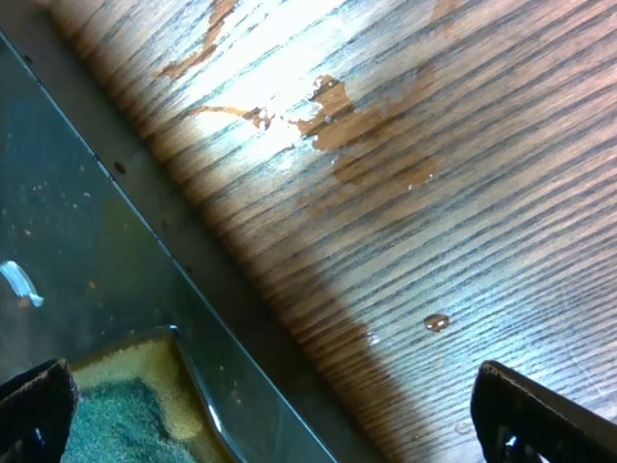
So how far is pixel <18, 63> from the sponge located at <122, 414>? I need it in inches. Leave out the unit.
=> 5.0
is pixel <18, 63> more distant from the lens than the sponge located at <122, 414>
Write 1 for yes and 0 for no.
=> 0
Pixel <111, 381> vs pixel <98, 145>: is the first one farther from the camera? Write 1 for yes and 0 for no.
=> 1
